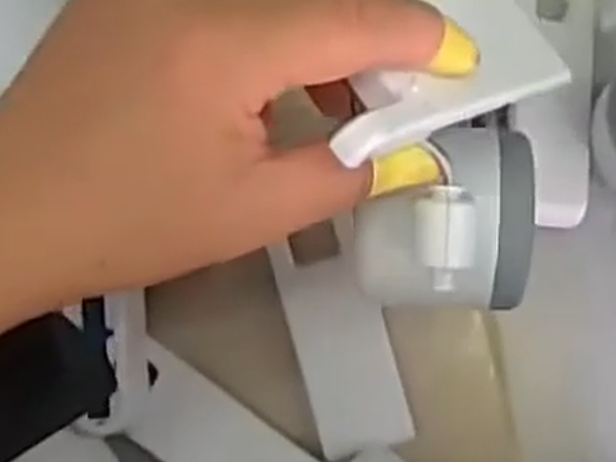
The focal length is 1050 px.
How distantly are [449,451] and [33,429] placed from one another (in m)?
0.190

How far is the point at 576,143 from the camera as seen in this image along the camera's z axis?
1.438ft

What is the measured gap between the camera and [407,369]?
1.440ft

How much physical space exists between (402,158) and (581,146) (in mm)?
182

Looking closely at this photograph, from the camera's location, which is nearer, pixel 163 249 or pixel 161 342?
pixel 163 249

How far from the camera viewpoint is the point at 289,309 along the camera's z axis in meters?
0.434

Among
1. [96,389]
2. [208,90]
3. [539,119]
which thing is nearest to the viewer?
[208,90]

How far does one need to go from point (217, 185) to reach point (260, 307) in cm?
18.5

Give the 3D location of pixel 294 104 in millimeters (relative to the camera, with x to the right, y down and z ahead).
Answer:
(-3, -32, 268)

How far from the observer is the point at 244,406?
0.433 metres

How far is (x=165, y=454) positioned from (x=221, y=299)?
0.221ft

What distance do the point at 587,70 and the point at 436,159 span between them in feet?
0.590

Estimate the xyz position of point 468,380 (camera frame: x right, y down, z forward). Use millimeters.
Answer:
(68, 63, 437)

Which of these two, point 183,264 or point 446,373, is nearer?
point 183,264

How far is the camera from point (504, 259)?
0.319 metres

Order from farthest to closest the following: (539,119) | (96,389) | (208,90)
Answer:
1. (539,119)
2. (96,389)
3. (208,90)

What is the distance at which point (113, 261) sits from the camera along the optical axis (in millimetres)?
260

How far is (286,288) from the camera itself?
1.429 ft

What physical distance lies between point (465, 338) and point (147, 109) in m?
0.225

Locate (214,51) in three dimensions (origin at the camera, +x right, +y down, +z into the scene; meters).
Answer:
(-0.021, -0.041, 0.250)

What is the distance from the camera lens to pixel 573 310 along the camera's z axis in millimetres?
440

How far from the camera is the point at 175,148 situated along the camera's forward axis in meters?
0.252

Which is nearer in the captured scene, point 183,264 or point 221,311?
point 183,264
